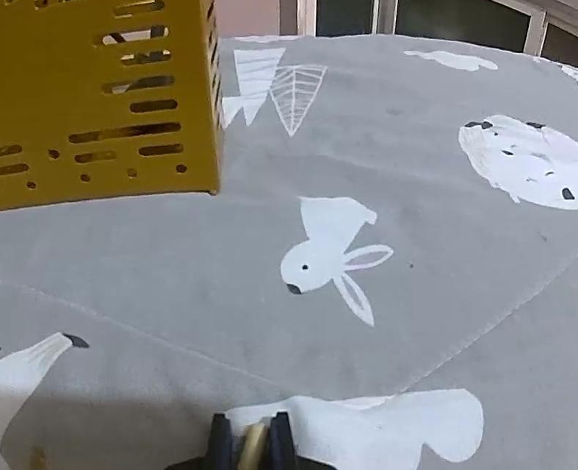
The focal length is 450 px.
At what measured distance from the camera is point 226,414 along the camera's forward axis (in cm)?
12.2

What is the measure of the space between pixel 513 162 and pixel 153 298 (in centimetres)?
19.8

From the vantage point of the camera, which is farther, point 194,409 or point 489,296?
point 489,296

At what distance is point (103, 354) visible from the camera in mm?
134

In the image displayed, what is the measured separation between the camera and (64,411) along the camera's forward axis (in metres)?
0.118

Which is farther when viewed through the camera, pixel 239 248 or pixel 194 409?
pixel 239 248

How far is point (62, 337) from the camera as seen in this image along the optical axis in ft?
0.454

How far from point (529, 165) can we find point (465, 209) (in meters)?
0.072

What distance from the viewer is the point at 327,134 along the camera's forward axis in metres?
0.234

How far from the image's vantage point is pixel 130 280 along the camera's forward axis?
6.26 inches

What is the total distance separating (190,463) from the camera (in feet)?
0.292

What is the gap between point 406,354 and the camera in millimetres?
139

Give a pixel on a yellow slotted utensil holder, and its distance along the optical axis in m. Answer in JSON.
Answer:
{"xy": [47, 74], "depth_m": 0.156}

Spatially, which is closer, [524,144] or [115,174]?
[115,174]

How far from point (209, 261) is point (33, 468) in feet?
0.315

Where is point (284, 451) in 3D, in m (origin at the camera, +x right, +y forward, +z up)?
(0.000, 0.096, -0.050)

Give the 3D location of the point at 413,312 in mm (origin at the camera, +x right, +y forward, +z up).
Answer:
(43, 152, -26)

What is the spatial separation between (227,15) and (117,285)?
1.141 metres
